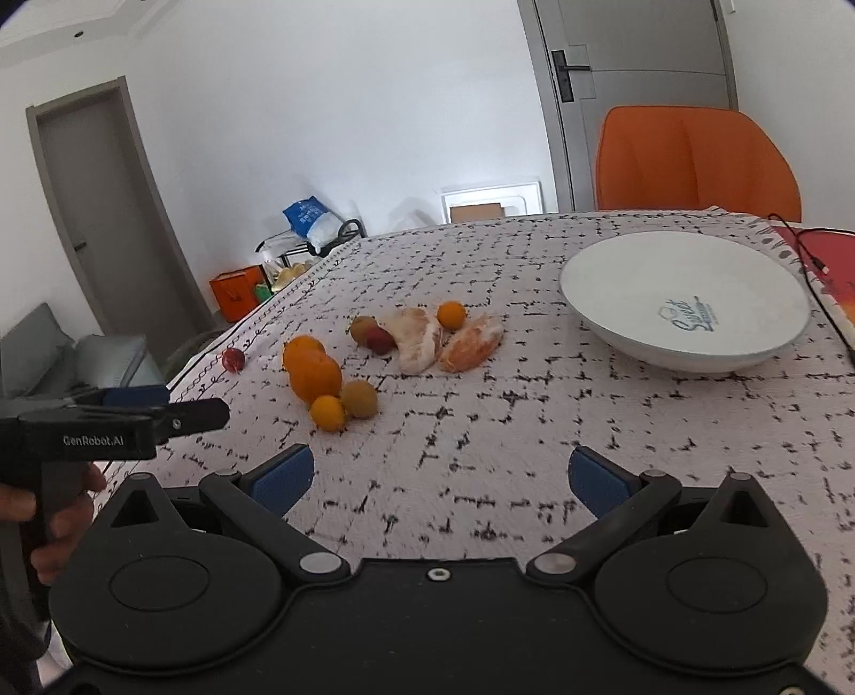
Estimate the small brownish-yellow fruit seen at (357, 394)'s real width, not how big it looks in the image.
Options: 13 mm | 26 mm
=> 26 mm
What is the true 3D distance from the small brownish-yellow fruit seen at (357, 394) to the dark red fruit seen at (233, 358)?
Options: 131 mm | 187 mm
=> 187 mm
